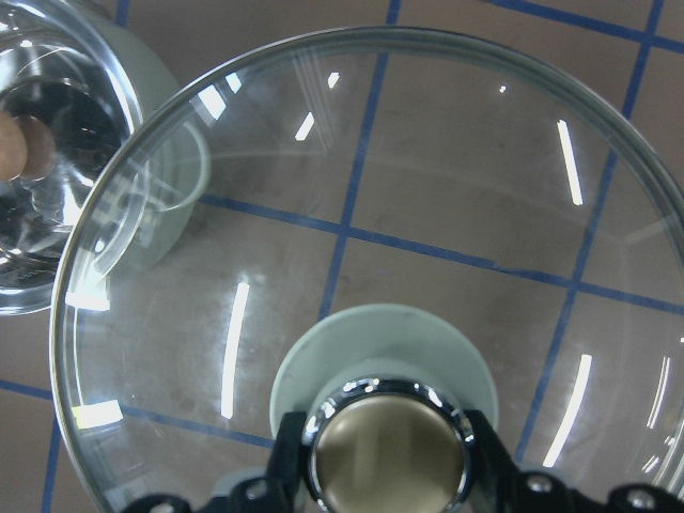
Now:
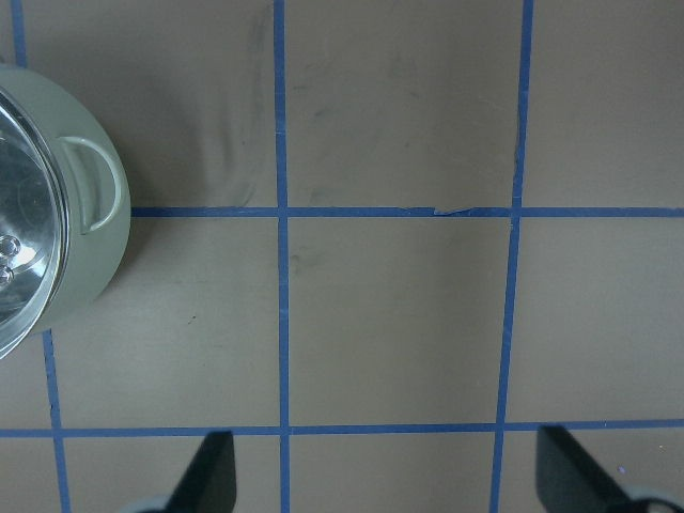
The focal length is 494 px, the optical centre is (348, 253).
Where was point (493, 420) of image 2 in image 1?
hidden
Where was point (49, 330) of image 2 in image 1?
hidden
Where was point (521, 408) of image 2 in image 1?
hidden
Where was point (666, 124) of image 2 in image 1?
out of view
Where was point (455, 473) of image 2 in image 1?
out of view
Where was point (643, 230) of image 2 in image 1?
out of view
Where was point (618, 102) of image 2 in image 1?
out of view
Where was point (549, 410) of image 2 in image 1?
hidden
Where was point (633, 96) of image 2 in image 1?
out of view
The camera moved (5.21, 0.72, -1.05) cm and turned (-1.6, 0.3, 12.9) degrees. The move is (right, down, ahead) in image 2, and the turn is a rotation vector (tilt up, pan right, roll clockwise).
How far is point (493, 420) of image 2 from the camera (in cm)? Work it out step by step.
Same point in image 1: hidden, so can't triangulate
Estimated depth: about 54.4 cm
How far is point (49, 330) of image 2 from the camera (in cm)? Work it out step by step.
Same point in image 1: hidden, so can't triangulate
Estimated depth: about 50.7 cm
